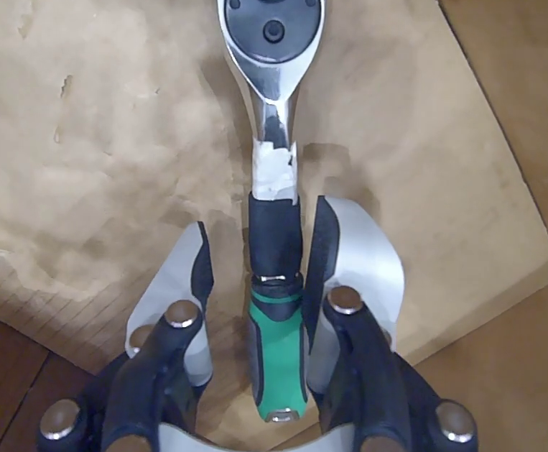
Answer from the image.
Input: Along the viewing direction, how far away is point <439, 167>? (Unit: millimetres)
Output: roughly 142 millimetres
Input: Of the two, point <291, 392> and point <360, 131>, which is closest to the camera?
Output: point <360, 131>
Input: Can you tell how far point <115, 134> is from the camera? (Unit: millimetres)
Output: roughly 122 millimetres
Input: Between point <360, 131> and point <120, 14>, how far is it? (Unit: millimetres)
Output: roughly 91 millimetres
